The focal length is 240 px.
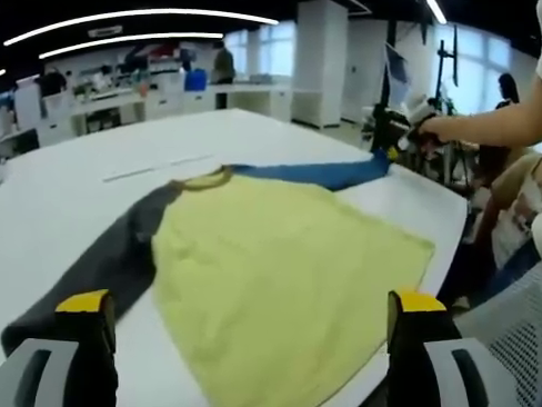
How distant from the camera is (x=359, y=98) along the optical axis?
422.0 cm

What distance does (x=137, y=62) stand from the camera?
4171mm

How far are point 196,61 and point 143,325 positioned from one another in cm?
620.6

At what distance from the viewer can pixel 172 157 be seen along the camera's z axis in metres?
0.577

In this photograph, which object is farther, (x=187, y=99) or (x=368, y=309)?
(x=187, y=99)

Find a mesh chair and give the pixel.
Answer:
(540,334)

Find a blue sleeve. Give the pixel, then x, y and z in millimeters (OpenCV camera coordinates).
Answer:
[312, 172], at (95, -69, 526)

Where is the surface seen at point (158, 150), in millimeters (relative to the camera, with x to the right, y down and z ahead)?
(-324, -152, 614)

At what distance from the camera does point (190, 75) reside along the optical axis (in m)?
2.401

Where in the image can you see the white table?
[18,222]

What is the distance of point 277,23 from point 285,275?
5.805m

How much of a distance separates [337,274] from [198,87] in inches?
110.91

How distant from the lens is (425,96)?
40.3cm

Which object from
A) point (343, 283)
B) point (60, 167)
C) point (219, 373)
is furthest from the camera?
point (60, 167)

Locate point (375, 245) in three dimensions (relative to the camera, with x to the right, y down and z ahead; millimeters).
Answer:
(159, 63, 327)

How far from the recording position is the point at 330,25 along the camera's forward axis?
3334 millimetres

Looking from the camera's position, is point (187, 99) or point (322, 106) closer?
point (187, 99)

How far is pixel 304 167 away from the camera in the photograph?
55.4 centimetres

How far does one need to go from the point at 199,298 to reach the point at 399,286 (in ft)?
0.797

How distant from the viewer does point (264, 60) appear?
16.049 feet

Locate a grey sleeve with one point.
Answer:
(96, 273)
